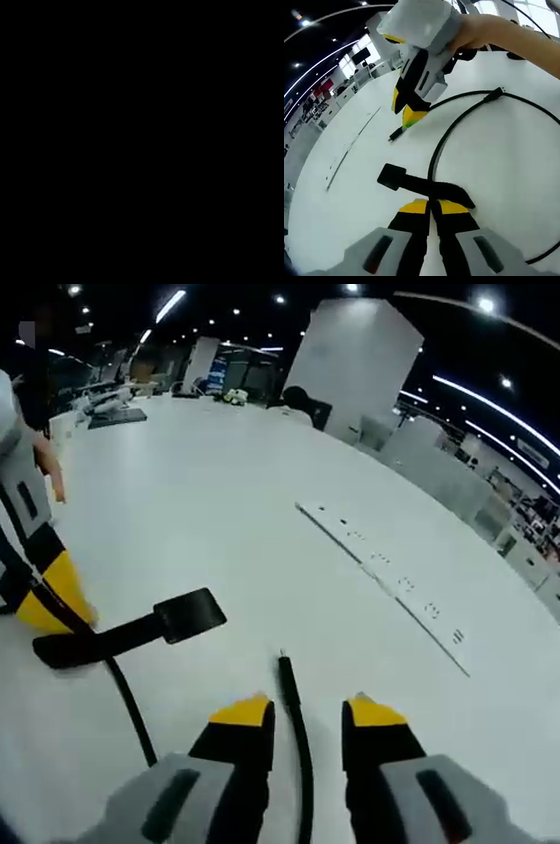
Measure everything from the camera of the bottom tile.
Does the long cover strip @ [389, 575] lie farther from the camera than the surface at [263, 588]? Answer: yes
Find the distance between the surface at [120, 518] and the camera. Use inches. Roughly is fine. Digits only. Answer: 8
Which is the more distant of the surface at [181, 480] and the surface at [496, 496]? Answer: surface at [496, 496]
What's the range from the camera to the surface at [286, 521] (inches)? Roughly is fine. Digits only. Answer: 11
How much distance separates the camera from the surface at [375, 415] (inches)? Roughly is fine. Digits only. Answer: 84
